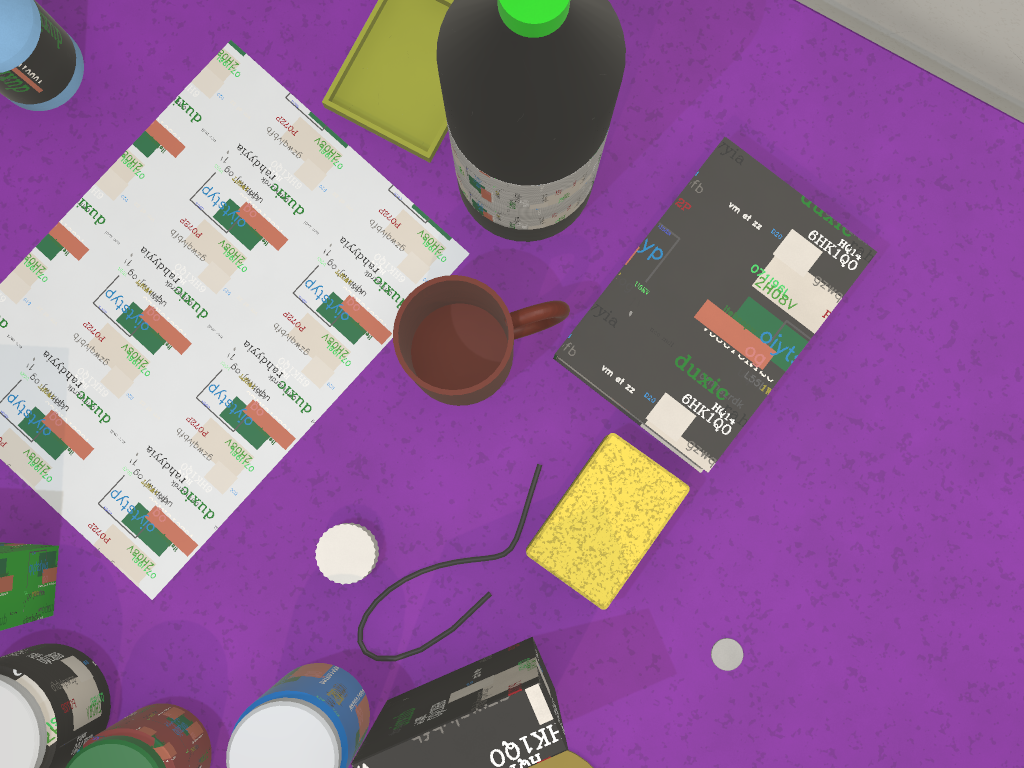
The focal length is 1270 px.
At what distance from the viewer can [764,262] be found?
0.79 m

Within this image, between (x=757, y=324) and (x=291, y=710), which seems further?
(x=757, y=324)

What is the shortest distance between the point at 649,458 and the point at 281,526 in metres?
0.24

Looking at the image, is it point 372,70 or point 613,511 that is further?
point 372,70

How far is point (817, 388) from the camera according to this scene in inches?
31.94

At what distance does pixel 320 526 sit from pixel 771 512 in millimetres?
285

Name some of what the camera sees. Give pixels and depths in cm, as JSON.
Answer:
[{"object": "cap", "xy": [347, 553], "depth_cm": 78.2}]

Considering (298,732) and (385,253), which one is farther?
(385,253)

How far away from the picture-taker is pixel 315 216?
0.82 meters

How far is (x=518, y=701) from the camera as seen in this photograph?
24.28 inches

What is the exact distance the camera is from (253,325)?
2.669 ft

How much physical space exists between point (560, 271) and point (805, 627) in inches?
10.75

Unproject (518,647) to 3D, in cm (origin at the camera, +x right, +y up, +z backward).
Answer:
(0.4, -16.1, -77.5)

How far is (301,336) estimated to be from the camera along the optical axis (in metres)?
0.81

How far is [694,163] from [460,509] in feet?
0.88

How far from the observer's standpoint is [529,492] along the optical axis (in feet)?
2.63

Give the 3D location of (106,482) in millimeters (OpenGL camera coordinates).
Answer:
(-257, -62, -806)

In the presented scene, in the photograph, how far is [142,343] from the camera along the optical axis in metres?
0.81
